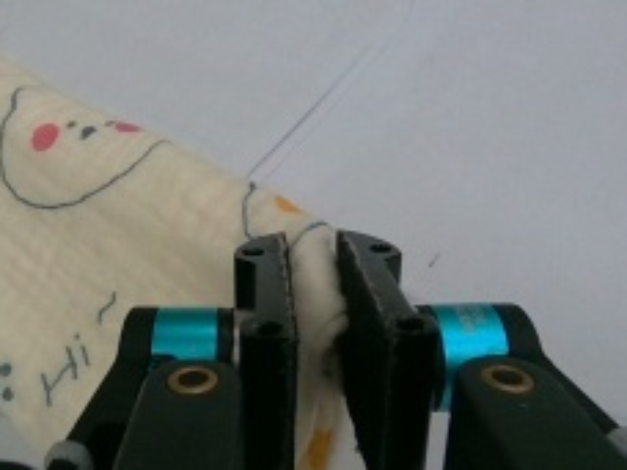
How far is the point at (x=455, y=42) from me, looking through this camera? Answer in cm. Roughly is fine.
19 centimetres.
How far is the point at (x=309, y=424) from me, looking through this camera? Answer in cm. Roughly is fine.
9 centimetres.
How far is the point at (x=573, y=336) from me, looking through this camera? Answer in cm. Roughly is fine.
14 centimetres.
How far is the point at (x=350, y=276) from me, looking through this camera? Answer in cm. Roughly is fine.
10 centimetres.
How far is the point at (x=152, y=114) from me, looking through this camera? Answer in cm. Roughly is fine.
20 centimetres.
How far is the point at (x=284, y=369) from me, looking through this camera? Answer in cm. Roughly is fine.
7 centimetres.
